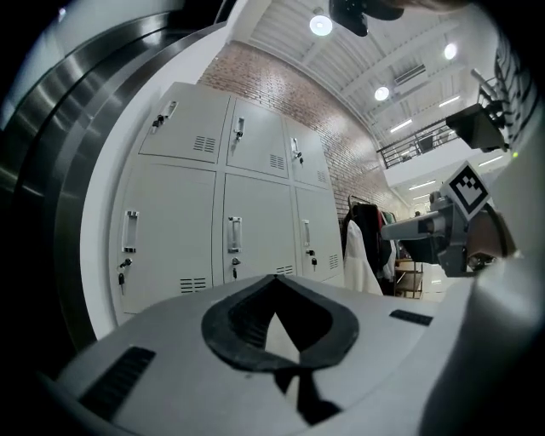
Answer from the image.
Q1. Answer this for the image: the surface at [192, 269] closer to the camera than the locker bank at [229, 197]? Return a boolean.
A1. true

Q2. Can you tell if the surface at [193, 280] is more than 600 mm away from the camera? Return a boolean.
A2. false

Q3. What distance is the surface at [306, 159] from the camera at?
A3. approximately 620 mm

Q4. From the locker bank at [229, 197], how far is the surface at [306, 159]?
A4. approximately 451 mm

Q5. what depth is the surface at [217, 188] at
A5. approximately 368 mm

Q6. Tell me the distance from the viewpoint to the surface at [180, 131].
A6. approximately 328 mm

